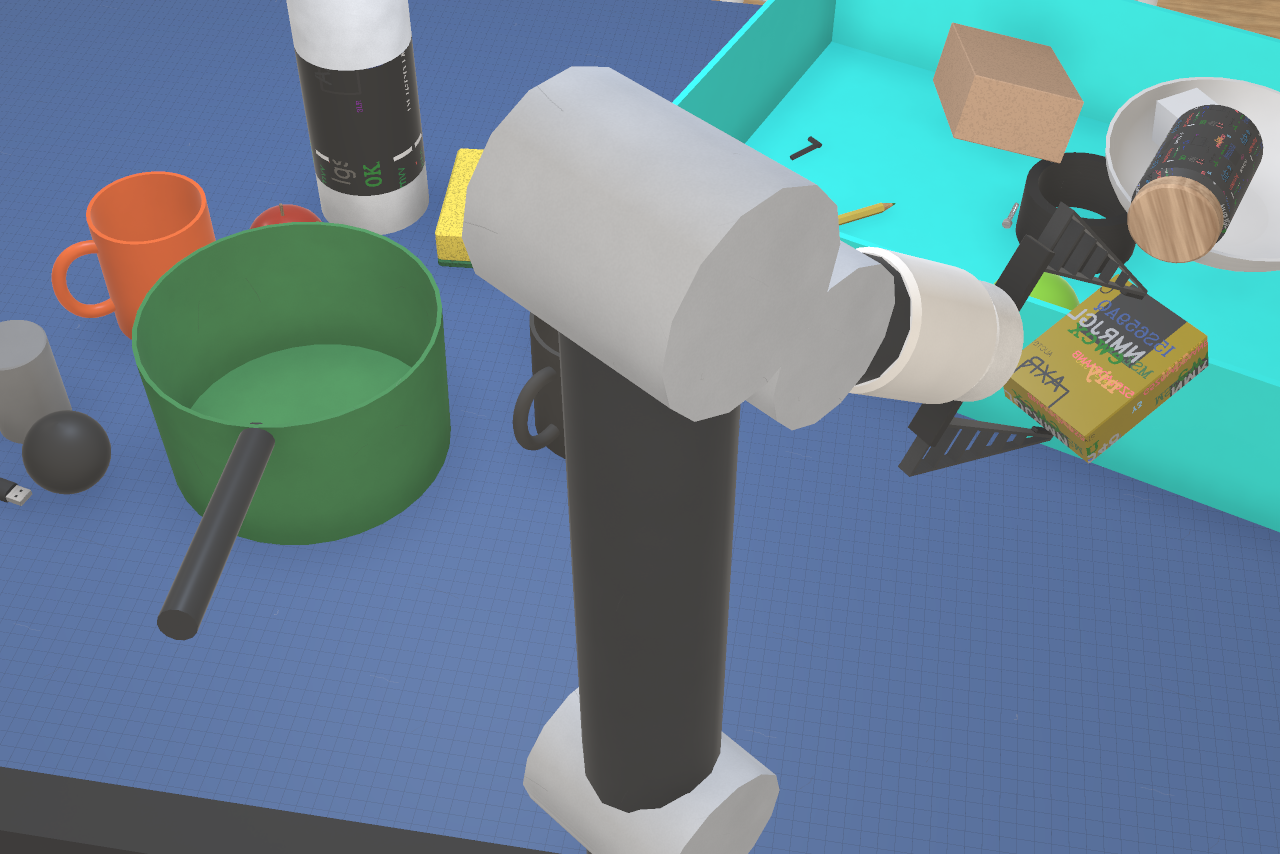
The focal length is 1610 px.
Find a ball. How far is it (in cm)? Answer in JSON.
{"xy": [66, 452], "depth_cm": 105.6}
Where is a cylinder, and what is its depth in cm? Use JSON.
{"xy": [27, 379], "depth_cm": 108.7}
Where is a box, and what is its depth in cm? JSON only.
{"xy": [1006, 93], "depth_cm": 124.4}
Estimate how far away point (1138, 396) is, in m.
0.884
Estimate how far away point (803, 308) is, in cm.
51.0
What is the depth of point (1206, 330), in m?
1.215
